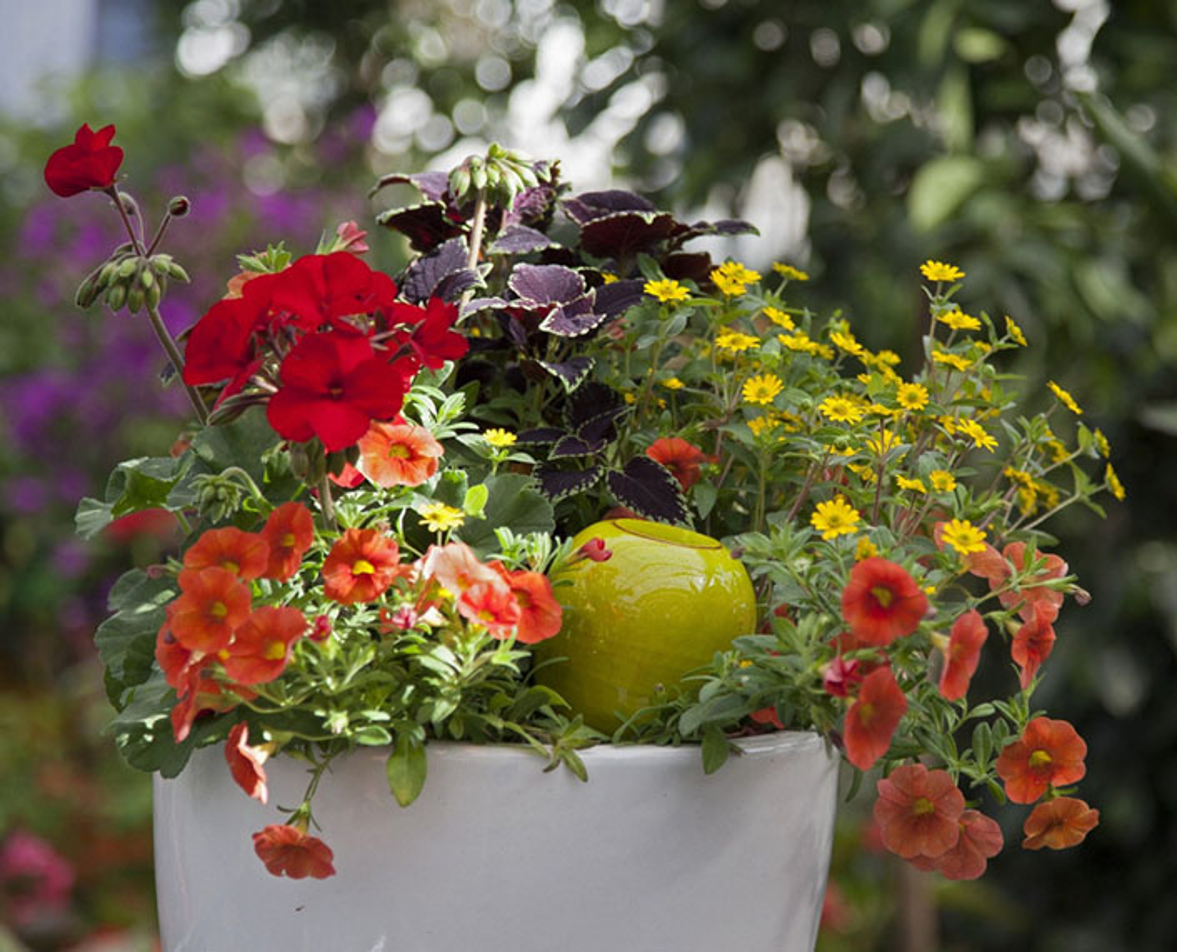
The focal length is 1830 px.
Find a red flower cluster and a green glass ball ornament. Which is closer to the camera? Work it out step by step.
Red flower cluster: pixel (320, 345), depth ≈ 85.8 cm
Green glass ball ornament: pixel (642, 617), depth ≈ 94.8 cm
Compare the depths: 85.8 < 94.8
Closer: red flower cluster
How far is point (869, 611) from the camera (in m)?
0.85
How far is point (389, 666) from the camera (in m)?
0.93
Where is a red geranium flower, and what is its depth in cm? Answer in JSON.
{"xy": [335, 389], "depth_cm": 85.5}
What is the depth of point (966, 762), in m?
0.94
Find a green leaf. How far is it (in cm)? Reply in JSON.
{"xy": [509, 512], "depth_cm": 99.4}
